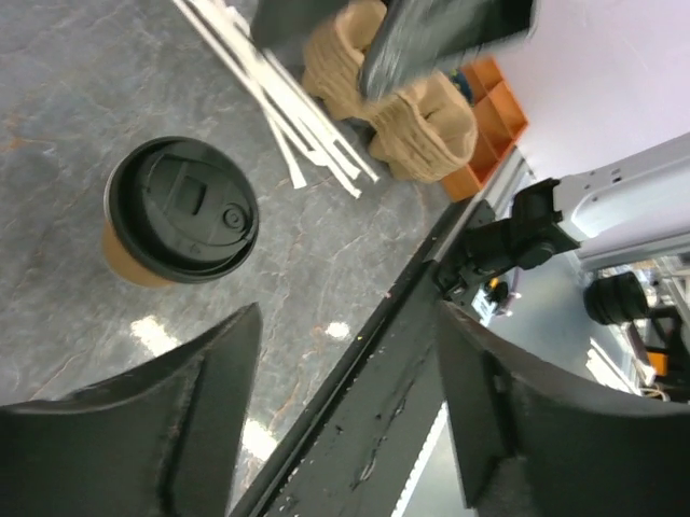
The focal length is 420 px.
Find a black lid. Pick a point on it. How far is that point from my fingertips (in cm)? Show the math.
Where the fingertips would meet: at (346, 312), depth ≈ 14.9 cm
Black lid: at (180, 199), depth ≈ 23.4 cm
Ahead = object depth - fingertip depth = 23.4 - 14.9 = 8.5 cm
Right of the fingertips ≈ -9.3 cm
Down from the fingertips ≈ -5.2 cm
Total distance = sqrt(ahead^2 + right^2 + down^2) = sqrt(8.5^2 + (-9.3)^2 + (-5.2)^2) = 13.6 cm
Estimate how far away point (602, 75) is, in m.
0.66
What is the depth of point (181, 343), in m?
0.32
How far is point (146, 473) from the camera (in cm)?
6.8
